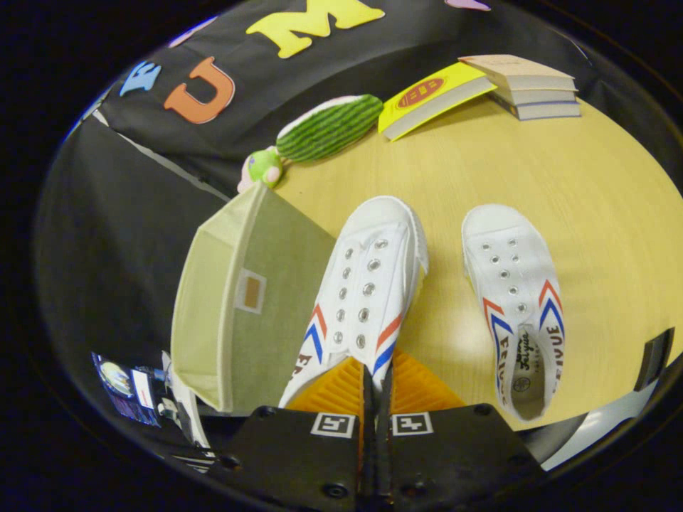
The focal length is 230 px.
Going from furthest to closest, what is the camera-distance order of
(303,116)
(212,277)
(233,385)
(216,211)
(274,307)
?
1. (216,211)
2. (303,116)
3. (212,277)
4. (274,307)
5. (233,385)

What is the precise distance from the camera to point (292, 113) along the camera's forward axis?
620mm

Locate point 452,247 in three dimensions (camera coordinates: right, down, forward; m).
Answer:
(0.131, -0.013, 0.249)

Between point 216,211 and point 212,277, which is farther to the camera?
point 216,211

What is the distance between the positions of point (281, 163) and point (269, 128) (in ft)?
0.764

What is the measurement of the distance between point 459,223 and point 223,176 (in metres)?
1.019

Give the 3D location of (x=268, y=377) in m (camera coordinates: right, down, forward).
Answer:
(-0.073, 0.128, 0.176)

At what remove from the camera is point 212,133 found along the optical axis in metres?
0.660

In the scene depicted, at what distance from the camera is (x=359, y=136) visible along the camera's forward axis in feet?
1.565

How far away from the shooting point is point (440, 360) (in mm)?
197

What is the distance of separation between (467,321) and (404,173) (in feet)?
0.952

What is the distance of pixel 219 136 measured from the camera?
681mm

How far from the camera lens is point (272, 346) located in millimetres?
196

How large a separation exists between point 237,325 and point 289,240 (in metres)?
0.127

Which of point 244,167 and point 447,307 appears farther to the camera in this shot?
point 244,167

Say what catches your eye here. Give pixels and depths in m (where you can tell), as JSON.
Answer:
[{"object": "small green toy", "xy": [261, 168], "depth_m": 0.567}, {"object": "watermelon-shaped plush", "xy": [327, 128], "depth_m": 0.436}, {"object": "pale fabric storage box", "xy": [228, 299], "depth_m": 0.173}, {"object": "yellow book", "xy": [434, 96], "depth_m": 0.299}, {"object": "wooden table", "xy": [597, 213]}]

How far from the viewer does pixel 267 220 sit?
0.238m

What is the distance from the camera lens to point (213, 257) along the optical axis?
34.4 cm
